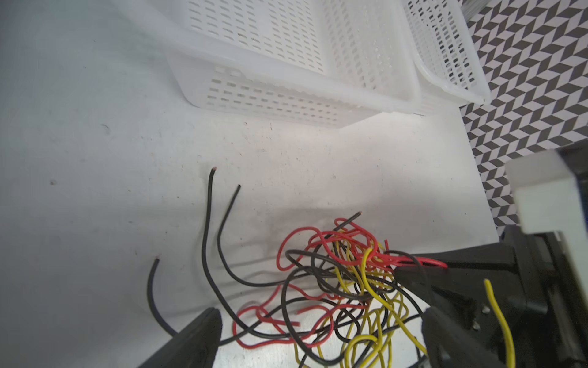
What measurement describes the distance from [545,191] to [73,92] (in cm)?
30.2

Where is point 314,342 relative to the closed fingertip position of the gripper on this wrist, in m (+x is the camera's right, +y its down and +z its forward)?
(0.000, 0.081, 0.109)

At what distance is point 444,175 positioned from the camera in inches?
17.91

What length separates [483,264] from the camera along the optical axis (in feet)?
0.451

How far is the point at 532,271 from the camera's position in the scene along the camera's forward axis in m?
0.122

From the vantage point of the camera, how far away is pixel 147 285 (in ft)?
0.511

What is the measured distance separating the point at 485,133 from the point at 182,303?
30.98 inches

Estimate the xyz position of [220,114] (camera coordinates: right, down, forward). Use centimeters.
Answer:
(-10.0, -8.3, 21.7)

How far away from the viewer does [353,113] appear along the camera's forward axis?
24.4 cm

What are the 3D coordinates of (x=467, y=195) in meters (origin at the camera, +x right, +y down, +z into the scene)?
(0.358, -0.010, 0.487)

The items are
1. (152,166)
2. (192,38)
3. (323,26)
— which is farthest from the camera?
(323,26)

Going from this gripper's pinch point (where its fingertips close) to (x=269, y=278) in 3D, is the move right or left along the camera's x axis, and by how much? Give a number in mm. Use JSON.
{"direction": "left", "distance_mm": 45}

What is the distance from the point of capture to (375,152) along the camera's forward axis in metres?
0.350

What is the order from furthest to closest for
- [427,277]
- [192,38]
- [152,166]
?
[152,166] > [427,277] > [192,38]

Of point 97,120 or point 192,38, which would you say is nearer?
point 192,38

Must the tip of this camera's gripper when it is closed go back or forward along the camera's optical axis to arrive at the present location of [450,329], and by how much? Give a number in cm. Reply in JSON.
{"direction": "back", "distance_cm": 1.9}

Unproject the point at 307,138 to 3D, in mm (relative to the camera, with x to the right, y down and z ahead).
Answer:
(-10, -76, 277)

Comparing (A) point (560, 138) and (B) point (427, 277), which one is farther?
(A) point (560, 138)

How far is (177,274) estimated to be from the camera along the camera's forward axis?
167 millimetres

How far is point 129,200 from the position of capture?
0.160 meters

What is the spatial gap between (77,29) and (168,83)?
65mm

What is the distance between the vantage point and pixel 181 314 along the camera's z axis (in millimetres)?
163

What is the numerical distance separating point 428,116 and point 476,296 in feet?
1.509

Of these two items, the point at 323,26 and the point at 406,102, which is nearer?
the point at 406,102

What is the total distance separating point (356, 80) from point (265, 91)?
0.170m

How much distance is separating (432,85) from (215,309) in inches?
13.74

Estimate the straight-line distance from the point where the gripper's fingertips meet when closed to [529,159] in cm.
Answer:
12.7
